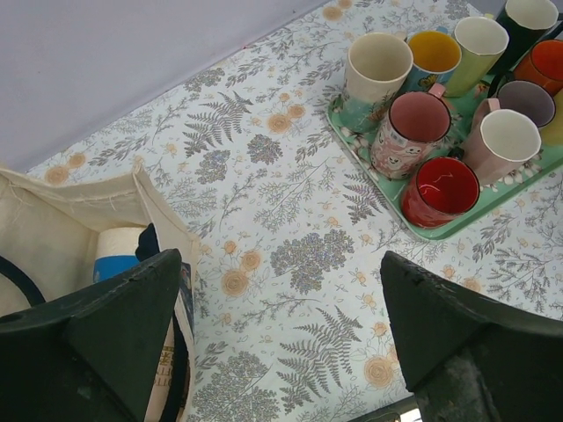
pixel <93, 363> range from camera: 8.2 centimetres.
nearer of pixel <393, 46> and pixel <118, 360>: Pixel <118, 360>.
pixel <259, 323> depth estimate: 49.3 centimetres.
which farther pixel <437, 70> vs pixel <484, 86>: Pixel <484, 86>.
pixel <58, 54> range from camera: 46.6 centimetres.
